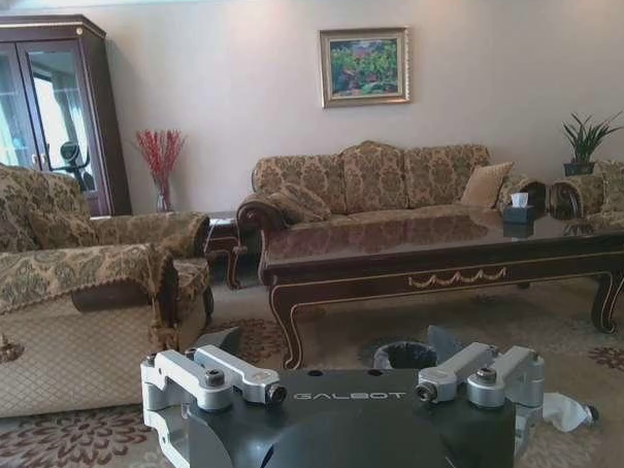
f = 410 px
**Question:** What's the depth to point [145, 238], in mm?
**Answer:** 2225 millimetres

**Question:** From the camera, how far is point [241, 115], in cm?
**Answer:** 359.5 centimetres

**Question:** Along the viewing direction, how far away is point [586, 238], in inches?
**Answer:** 70.3 inches

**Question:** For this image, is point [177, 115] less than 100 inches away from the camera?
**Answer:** No

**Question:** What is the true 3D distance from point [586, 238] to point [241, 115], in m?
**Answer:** 2.789 metres

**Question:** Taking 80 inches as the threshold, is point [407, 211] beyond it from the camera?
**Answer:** Yes

